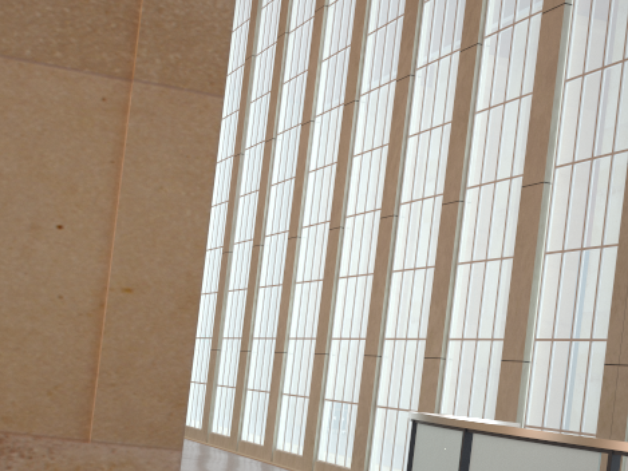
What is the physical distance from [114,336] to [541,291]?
57.9 feet

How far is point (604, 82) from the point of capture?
2274cm

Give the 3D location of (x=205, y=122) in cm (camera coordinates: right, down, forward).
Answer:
(-63, -65, 694)

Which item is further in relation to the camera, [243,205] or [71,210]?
[243,205]

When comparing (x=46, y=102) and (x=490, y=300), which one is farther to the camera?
(x=490, y=300)

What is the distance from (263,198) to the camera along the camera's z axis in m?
39.4

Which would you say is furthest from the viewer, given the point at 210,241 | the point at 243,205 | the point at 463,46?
the point at 210,241

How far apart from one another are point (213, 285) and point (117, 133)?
1457 inches

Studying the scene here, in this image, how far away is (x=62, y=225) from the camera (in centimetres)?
660

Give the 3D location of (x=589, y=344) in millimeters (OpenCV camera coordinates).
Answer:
(4900, 1971, 21614)

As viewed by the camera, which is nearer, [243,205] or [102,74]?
[102,74]

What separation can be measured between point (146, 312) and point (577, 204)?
17.2 m

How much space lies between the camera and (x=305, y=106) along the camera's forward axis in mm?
36919

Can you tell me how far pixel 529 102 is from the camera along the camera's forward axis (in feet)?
82.2

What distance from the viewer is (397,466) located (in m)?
27.7

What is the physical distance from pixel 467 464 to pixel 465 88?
52.4 feet

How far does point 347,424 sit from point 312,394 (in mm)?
2355

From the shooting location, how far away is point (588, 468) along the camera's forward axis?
10682mm

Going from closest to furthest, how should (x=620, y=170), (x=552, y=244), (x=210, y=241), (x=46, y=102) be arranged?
(x=46, y=102), (x=620, y=170), (x=552, y=244), (x=210, y=241)

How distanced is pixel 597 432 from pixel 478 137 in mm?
8315

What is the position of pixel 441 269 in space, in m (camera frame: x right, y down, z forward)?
(2.83, 0.79, 27.04)

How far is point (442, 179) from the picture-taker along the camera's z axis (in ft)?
92.0

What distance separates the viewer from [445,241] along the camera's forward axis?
88.9ft
